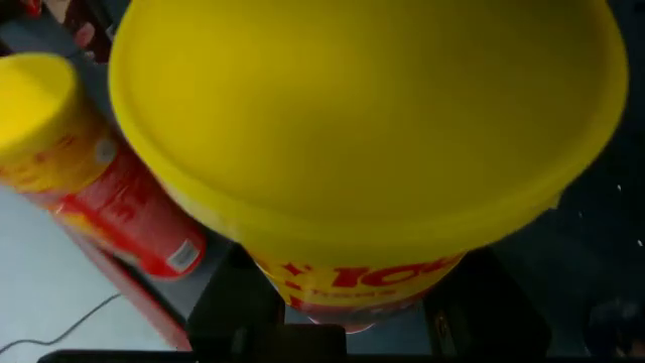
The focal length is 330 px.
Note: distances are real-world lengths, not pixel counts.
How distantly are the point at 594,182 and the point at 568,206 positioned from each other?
3.9 cm

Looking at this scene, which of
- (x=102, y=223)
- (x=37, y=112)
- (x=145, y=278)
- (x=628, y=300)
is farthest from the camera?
(x=145, y=278)

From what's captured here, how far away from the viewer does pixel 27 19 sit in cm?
58.8

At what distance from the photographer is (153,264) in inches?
10.54

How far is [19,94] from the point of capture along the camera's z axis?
0.513 ft

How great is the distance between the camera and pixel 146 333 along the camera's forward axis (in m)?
0.320

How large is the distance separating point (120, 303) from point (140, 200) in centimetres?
18.7

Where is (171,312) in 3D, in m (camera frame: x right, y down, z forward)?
(-0.139, 0.121, 0.306)

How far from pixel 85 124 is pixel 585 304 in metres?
0.409

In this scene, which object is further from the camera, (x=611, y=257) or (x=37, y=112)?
(x=611, y=257)

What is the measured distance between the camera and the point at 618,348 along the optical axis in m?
0.252

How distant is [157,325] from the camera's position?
0.307m

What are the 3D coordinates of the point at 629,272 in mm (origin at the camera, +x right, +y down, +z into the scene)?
(289, 85, 309)

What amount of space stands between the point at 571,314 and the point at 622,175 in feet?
0.426

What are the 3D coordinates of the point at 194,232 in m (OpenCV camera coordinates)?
(-0.111, 0.044, 0.288)

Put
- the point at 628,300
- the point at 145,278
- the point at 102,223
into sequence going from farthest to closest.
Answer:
1. the point at 145,278
2. the point at 628,300
3. the point at 102,223

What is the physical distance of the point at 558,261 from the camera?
0.323m

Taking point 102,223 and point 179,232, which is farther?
point 179,232

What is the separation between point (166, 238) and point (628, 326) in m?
0.355

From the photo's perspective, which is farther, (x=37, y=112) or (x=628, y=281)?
(x=628, y=281)

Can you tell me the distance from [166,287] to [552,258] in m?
0.378

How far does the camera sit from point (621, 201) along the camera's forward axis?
0.912ft

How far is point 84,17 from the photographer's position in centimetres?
44.5
